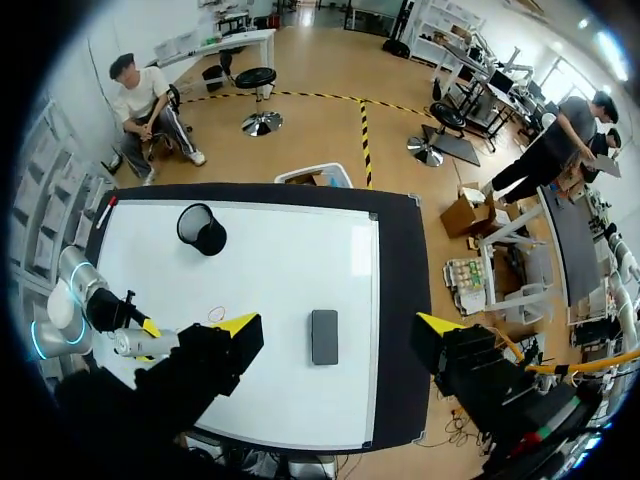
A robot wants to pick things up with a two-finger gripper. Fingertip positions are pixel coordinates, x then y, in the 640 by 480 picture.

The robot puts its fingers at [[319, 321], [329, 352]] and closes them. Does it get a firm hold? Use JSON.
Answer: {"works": false, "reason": "too_narrow"}

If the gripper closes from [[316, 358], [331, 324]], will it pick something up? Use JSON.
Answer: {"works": false, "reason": "too_narrow"}

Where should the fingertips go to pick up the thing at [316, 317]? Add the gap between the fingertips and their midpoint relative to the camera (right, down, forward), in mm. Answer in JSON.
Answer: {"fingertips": [[306, 336], [341, 336]], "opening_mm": 69, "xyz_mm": [-18, 193, 393]}

